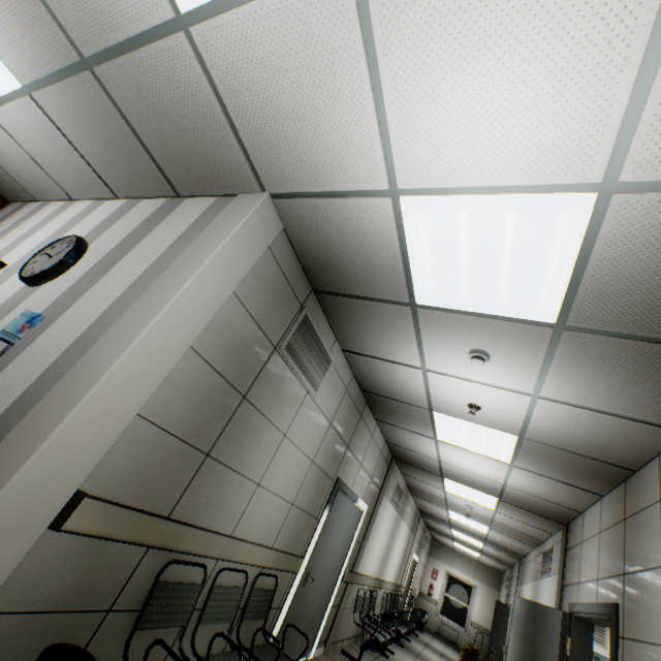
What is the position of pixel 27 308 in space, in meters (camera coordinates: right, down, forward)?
(-2.30, -0.17, 2.51)

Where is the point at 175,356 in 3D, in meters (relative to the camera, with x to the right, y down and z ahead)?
(-0.94, 0.16, 2.00)

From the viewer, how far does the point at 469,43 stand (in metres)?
1.30

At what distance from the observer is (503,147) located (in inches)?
60.0

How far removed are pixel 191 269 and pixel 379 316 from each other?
1.66 m

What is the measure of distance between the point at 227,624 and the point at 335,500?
1.90 m

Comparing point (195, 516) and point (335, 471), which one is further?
point (335, 471)

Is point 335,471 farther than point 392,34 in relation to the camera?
Yes

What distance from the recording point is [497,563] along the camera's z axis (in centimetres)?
1245

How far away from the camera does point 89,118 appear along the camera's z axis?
263cm

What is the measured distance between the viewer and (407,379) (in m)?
3.79

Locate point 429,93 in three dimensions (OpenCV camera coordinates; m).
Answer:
(0.44, -1.07, 1.49)

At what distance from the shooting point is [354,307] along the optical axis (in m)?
3.09

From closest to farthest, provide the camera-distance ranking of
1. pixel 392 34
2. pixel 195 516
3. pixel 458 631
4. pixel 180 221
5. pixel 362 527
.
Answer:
pixel 392 34, pixel 195 516, pixel 180 221, pixel 362 527, pixel 458 631

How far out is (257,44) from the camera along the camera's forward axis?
5.39 feet

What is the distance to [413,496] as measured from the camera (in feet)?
30.2

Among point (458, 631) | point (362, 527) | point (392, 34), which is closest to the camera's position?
point (392, 34)

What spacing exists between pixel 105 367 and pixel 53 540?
88cm

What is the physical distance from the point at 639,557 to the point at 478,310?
2.63m

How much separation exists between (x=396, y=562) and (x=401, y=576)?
1.70m

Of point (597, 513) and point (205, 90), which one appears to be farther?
point (597, 513)

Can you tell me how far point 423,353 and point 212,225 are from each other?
217 cm

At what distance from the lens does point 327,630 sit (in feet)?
17.5
